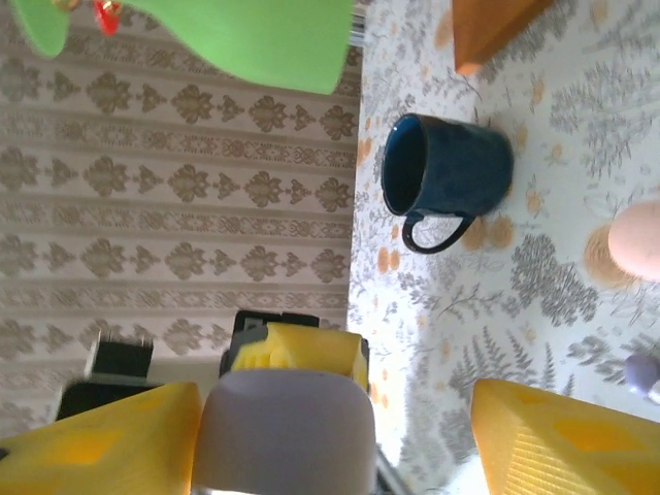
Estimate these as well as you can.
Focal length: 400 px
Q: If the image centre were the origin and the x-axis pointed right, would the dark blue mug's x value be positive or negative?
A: positive
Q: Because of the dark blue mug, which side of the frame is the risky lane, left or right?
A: right
